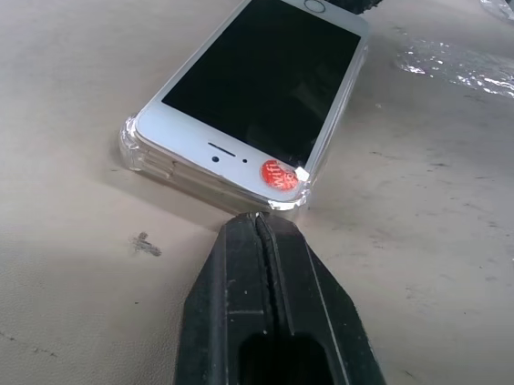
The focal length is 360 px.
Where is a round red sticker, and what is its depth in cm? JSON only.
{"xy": [280, 175], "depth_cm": 10.7}
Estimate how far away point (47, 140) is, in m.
0.114
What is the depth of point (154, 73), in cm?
14.3
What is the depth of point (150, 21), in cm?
16.6
